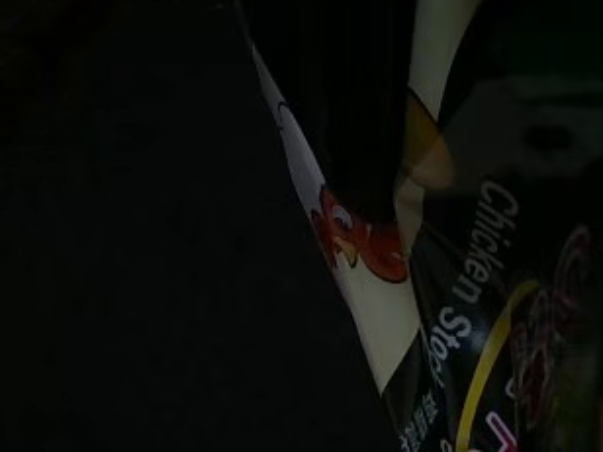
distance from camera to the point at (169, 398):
621 millimetres
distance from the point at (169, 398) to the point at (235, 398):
52 millimetres
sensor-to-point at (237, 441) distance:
610 millimetres
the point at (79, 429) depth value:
631 millimetres
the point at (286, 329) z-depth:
619 millimetres
